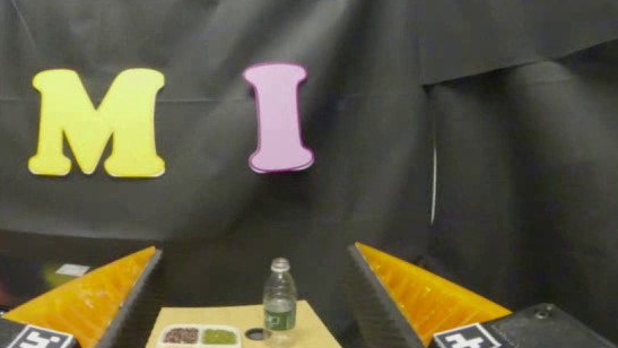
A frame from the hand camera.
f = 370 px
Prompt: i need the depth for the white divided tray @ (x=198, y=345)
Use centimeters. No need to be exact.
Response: around 62 cm

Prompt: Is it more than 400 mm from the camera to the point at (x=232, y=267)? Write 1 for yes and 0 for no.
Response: 1

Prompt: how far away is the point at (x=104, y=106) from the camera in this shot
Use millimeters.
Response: around 792 mm

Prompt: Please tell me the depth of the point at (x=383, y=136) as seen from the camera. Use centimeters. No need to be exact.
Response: around 102 cm

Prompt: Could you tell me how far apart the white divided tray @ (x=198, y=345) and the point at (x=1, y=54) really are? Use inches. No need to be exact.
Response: around 37 in

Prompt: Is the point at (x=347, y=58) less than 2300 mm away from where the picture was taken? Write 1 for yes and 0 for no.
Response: 1

